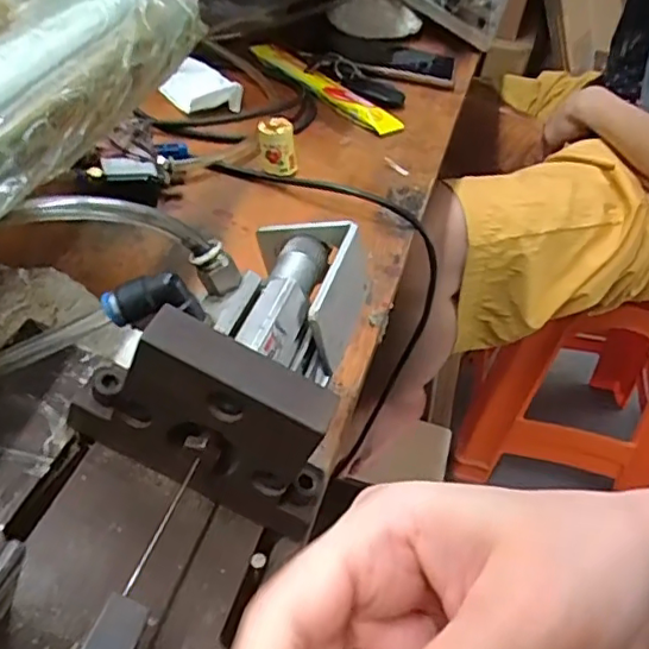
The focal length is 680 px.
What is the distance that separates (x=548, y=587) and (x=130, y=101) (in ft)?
0.890

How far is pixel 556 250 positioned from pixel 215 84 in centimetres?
40.0

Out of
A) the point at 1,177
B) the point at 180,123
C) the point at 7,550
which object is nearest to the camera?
the point at 7,550

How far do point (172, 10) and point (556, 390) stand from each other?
4.253 feet

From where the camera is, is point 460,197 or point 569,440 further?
point 569,440

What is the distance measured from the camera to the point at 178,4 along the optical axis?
372 mm

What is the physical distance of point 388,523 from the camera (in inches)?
6.69

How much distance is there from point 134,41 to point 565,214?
22.10 inches

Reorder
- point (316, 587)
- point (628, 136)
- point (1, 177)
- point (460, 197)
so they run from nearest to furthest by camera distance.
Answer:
1. point (316, 587)
2. point (1, 177)
3. point (460, 197)
4. point (628, 136)

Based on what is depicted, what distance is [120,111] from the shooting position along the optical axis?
1.027 feet

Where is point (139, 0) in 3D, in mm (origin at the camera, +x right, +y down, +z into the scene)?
(-93, -163, 340)

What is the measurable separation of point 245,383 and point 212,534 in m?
0.075

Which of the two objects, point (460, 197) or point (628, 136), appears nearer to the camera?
point (460, 197)

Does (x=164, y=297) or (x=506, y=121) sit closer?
(x=164, y=297)

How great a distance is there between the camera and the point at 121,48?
30.8 centimetres

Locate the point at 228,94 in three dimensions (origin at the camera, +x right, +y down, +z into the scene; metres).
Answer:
(-0.083, -0.200, 0.587)

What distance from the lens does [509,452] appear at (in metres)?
1.178

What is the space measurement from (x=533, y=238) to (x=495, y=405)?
46.3 cm

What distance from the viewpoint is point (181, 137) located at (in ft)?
1.845

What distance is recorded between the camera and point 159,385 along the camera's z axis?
0.769 ft

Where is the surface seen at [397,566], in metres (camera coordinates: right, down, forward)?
(0.018, 0.060, 0.168)

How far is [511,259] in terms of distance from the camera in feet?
2.395

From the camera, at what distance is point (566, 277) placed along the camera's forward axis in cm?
75.5
